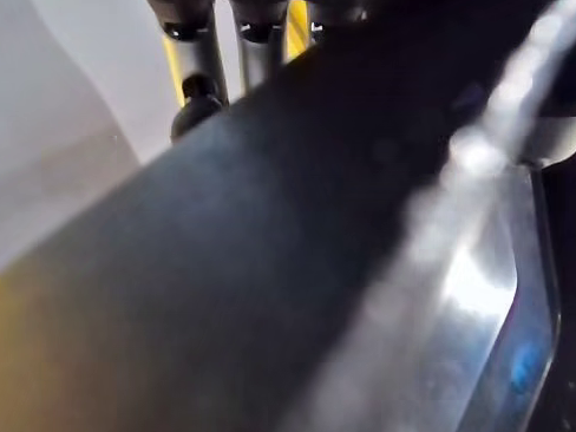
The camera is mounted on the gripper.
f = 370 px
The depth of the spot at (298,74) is 5.7 centimeters.
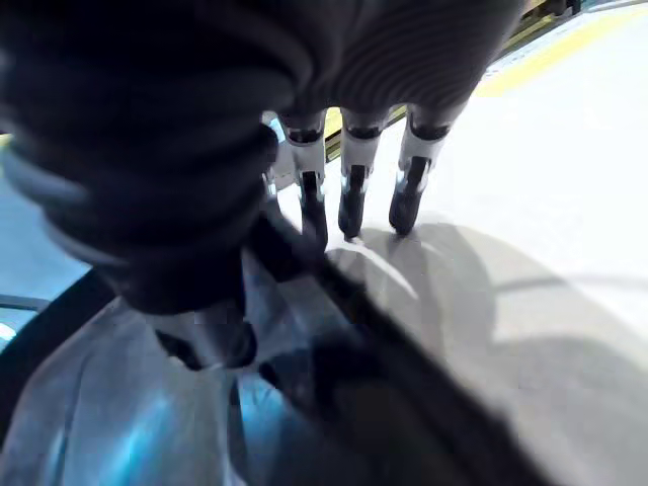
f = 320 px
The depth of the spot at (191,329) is 7.9 centimeters.
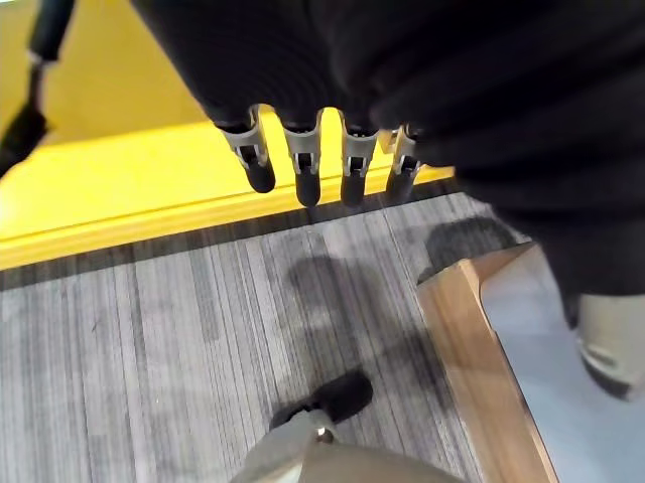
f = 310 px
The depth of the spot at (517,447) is 43.6 centimeters.
